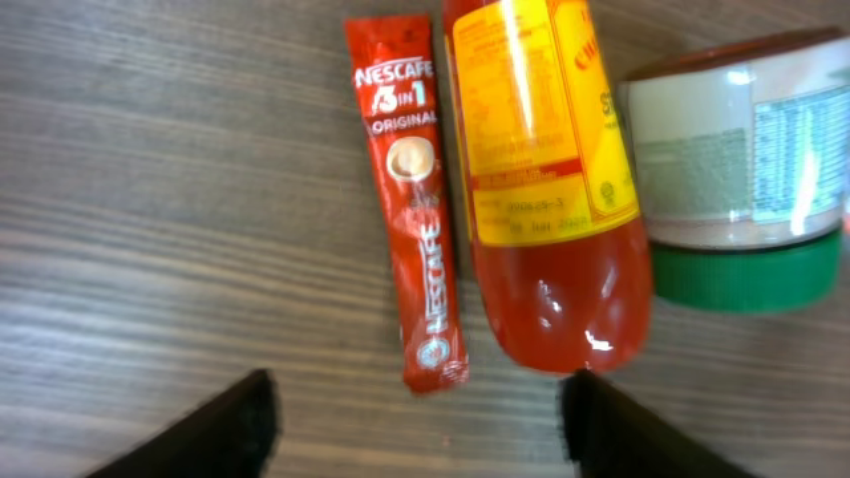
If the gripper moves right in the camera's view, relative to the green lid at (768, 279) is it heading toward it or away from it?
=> toward it
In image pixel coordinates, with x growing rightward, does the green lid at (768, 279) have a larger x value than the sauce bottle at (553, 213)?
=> yes
